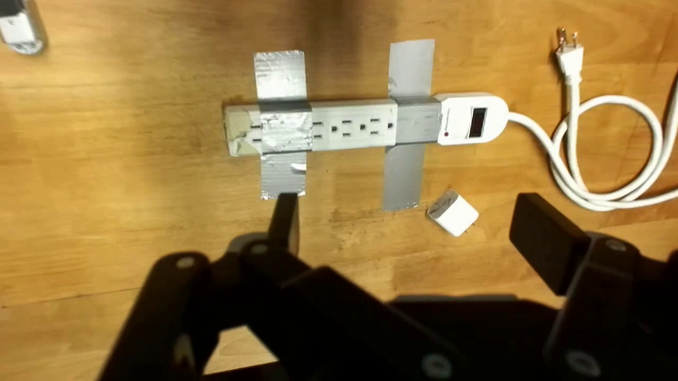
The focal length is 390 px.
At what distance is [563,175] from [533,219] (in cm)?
38.6

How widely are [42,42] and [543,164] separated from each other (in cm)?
53.1

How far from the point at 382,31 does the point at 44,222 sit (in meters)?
0.375

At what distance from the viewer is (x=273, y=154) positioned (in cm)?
40.0

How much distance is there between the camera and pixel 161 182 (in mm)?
384

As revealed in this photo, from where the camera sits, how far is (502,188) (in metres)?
0.489

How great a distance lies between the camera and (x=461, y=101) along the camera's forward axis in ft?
1.279

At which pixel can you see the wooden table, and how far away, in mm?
[132,196], 383 mm

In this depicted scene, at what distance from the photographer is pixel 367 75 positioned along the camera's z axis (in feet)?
1.285

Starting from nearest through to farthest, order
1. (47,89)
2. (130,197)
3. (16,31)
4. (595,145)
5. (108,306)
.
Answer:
1. (16,31)
2. (47,89)
3. (130,197)
4. (108,306)
5. (595,145)

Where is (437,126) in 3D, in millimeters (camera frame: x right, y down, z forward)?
(97, -61, 396)

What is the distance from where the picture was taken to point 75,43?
32.0cm

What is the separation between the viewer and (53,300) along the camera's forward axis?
407 mm

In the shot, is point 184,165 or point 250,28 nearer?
point 250,28

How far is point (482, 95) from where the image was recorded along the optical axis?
1.320 feet

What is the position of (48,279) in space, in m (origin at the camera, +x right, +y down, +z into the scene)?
(-0.301, 0.095, 0.397)

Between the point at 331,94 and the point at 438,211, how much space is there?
0.189 m

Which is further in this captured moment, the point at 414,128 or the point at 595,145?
the point at 595,145
